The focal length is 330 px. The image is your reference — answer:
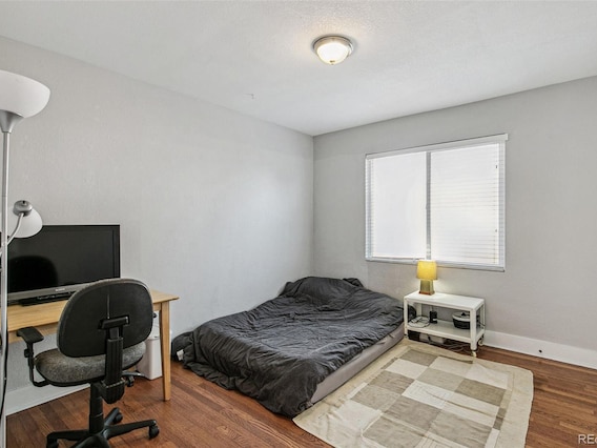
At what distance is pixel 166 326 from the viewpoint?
7.93ft

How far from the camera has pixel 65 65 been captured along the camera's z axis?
2.53 metres

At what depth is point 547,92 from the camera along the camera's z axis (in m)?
2.96

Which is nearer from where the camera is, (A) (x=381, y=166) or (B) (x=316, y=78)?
(B) (x=316, y=78)

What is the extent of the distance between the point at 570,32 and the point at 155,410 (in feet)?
12.4

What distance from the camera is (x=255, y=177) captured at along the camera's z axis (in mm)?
3977

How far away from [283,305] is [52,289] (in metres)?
2.31

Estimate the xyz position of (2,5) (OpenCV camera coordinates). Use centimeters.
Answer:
(-171, -127, 196)

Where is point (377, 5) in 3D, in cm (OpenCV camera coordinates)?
(46, -126, 186)

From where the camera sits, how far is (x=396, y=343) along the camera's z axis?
133 inches

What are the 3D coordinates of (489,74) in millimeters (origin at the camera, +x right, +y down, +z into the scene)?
(1625, -1274, 2717)

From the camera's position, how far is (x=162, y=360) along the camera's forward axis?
239cm

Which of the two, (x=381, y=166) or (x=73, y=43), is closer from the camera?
(x=73, y=43)

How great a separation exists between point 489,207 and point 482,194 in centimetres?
16

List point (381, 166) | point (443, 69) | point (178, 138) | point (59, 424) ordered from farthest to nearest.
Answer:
1. point (381, 166)
2. point (178, 138)
3. point (443, 69)
4. point (59, 424)

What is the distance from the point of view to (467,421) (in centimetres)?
206

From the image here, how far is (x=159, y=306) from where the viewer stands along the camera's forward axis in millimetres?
2394

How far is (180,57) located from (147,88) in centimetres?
66

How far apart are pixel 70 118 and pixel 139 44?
79 cm

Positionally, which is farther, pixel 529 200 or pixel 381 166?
pixel 381 166

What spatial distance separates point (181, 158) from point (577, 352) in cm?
406

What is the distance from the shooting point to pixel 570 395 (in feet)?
7.59

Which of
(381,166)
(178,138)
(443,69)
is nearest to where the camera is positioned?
(443,69)
